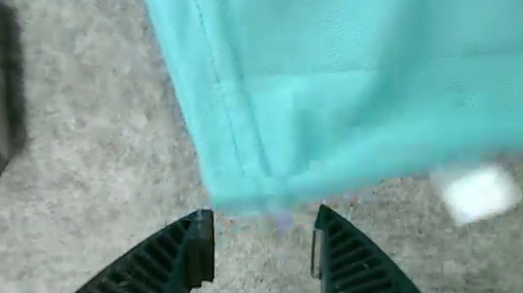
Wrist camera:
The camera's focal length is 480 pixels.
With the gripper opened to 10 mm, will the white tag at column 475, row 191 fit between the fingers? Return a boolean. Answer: false
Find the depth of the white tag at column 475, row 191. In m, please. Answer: 0.164
